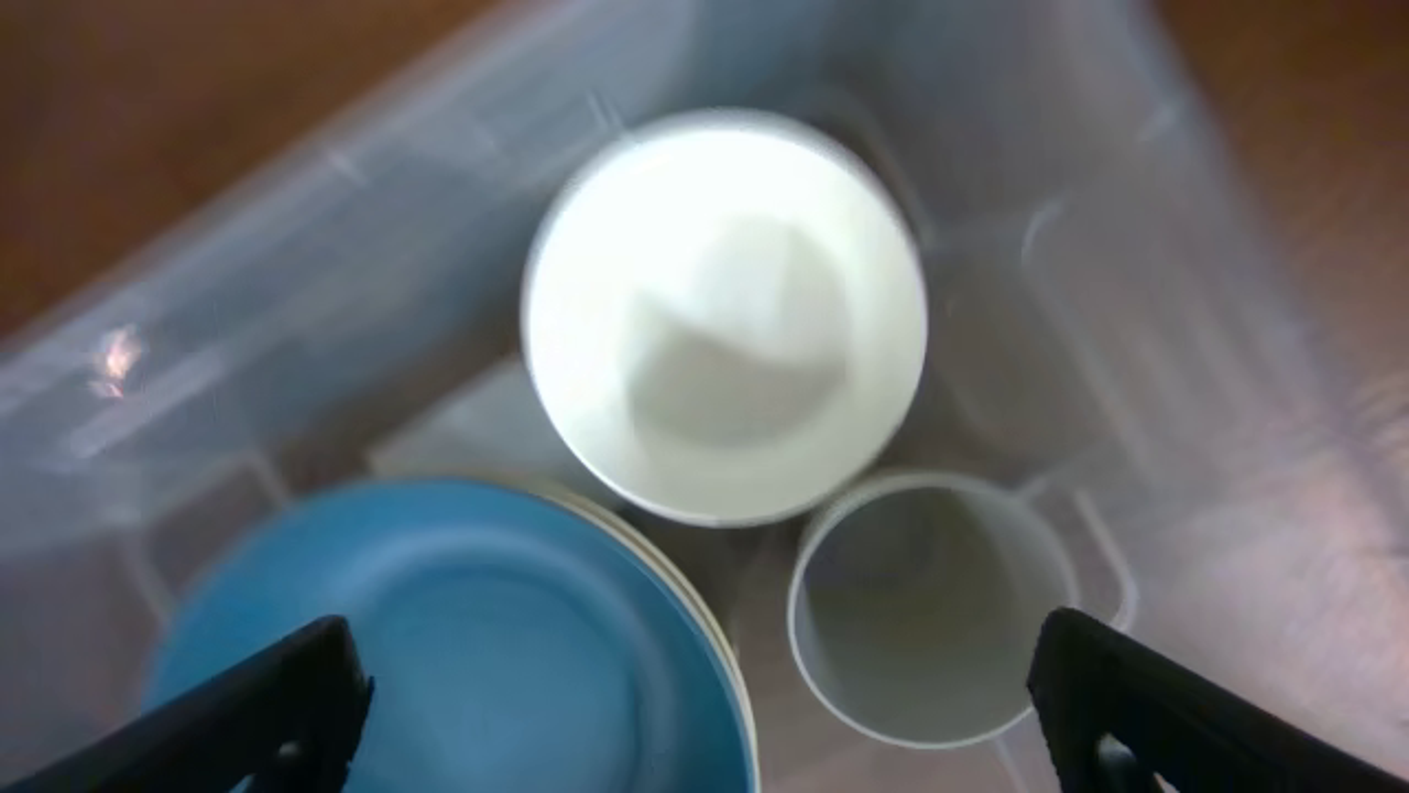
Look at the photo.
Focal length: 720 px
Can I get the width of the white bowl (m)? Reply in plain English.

Looks like 0.123 metres.

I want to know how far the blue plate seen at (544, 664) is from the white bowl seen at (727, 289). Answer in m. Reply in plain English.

Close to 0.156 metres.

